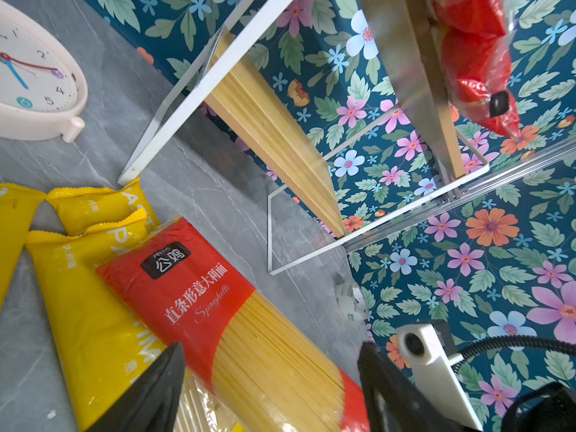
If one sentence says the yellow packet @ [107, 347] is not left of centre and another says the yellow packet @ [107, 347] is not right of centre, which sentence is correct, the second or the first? the second
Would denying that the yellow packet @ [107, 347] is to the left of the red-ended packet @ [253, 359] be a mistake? yes
